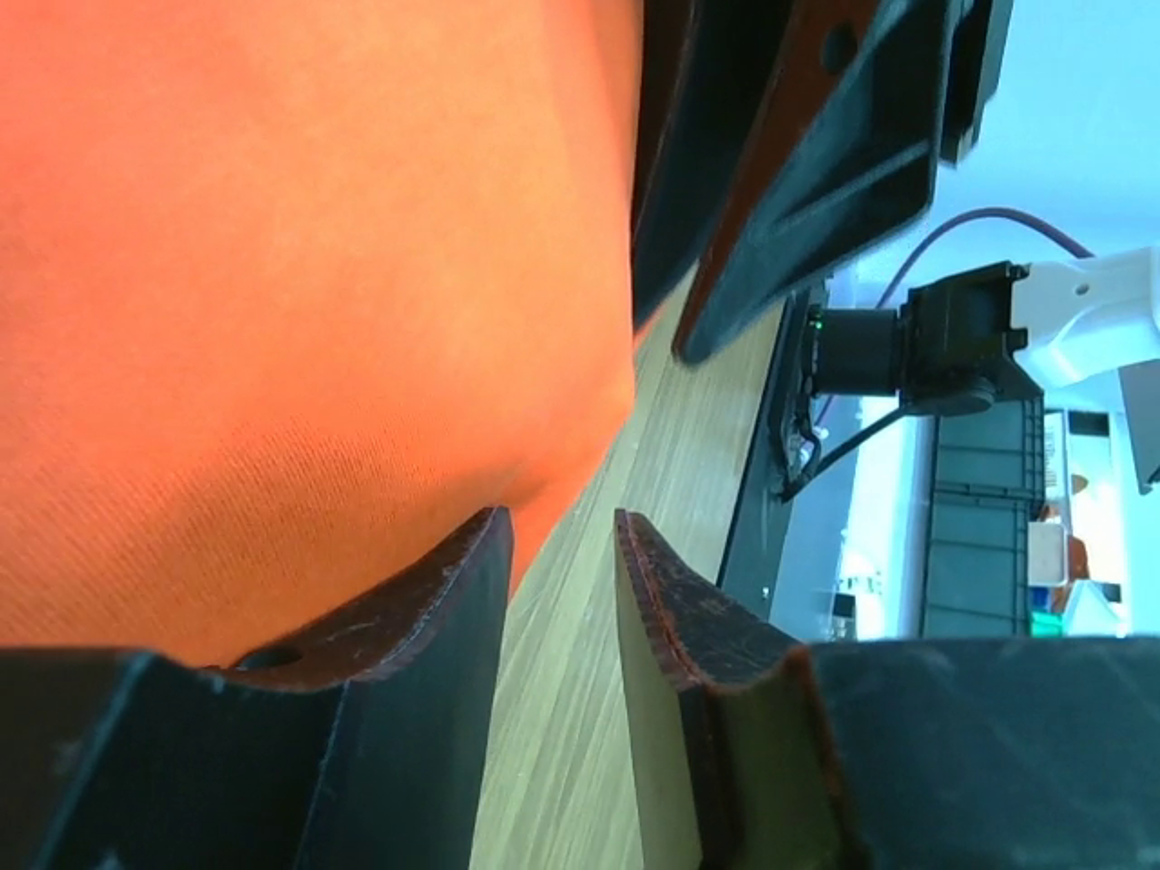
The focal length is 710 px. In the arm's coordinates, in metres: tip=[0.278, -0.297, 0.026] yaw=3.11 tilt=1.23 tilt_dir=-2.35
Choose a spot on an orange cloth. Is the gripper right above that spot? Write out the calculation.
Orange cloth: at (316, 325)
Going straight down, the gripper lands at: (488, 514)
Error right in the picture ≈ -0.049 m
Error up in the picture ≈ 0.039 m
Picture right, in the arm's axes = (cos(yaw), sin(yaw)) = (cos(3.11), sin(3.11)) = (-1.000, 0.032)
Picture up, in the arm's axes = (-sin(yaw), cos(yaw)) = (-0.032, -1.000)
Move = error right · picture right + error up · picture up = -0.049 · (-1.000, 0.032) + 0.039 · (-0.032, -1.000) = (0.048, -0.041) m
Goal = tip + move = (0.278, -0.297) + (0.048, -0.041) = (0.326, -0.338) m
Length of the move = √(0.048² + (-0.041)²) = 0.063 m
Lined up (within 0.02 m)? 0.063 ≥ 0.02, so no
